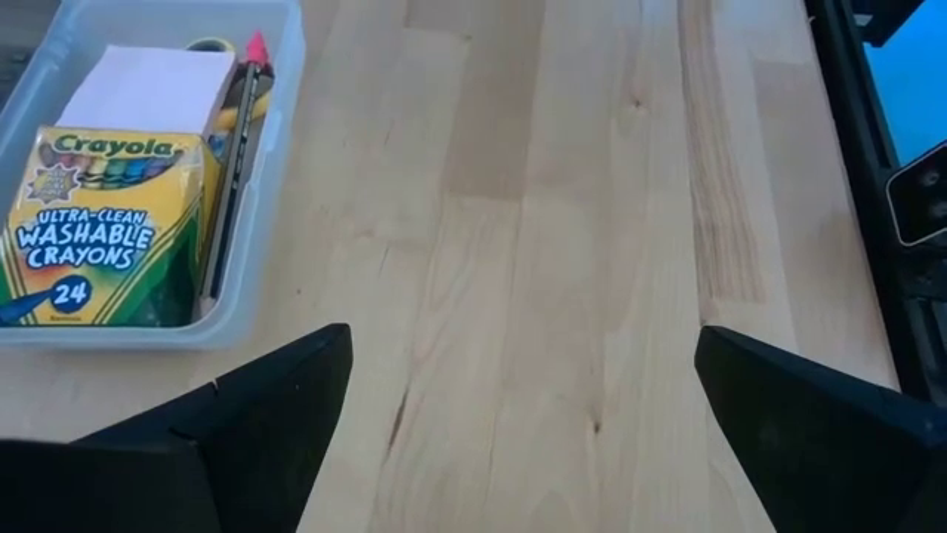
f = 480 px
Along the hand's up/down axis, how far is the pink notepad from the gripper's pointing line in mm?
In the tool frame, the pink notepad's up/down displacement from the approach line is 60 millimeters up.
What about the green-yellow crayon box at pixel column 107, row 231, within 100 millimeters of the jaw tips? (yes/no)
no
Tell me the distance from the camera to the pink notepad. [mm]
The distance from the camera to the pink notepad comes out to 270 millimeters.
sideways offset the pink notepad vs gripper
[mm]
The lateral offset of the pink notepad from the gripper fingertips is 196 millimeters to the left.
